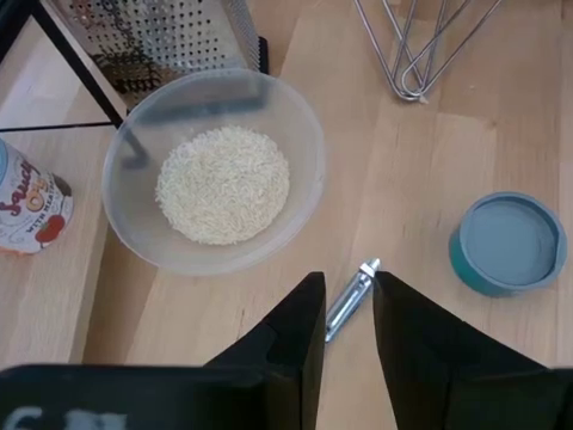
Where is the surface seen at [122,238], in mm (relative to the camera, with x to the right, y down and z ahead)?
(-106, 15, 258)

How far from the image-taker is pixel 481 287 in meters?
0.242

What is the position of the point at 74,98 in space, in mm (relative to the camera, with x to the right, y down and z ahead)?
(-200, -110, 378)

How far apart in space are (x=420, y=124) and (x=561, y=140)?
0.108m

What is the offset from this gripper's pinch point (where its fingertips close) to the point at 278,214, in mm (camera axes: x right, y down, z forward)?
(-23, -21, 180)

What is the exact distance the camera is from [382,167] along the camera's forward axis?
301 millimetres

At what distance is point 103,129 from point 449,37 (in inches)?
11.95

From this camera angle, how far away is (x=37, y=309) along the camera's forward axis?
0.252 meters

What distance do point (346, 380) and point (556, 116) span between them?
0.859 feet

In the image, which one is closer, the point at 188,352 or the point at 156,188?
the point at 188,352

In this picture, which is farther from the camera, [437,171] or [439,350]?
[437,171]

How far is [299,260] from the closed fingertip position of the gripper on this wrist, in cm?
17.6

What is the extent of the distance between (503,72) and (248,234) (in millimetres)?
254

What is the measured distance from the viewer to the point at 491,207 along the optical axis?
0.814ft

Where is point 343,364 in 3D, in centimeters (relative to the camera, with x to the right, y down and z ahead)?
(3.8, 9.9, 25.2)

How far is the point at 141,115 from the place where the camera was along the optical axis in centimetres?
29.8

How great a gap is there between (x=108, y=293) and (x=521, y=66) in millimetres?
383

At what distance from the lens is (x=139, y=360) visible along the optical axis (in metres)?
0.275

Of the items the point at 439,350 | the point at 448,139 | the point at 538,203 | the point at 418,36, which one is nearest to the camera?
the point at 439,350

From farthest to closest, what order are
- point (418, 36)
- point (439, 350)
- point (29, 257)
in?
point (418, 36), point (29, 257), point (439, 350)

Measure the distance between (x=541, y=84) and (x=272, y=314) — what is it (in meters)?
0.340

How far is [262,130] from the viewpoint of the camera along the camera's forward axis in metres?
0.316

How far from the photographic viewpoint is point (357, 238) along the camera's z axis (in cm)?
28.3

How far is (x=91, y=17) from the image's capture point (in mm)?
270

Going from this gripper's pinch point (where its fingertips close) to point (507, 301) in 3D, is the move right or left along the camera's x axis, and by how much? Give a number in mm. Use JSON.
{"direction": "right", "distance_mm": 132}

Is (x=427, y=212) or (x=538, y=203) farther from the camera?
(x=427, y=212)

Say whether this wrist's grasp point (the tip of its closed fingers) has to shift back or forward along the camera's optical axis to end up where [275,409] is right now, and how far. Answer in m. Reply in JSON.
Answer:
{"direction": "back", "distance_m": 0.070}
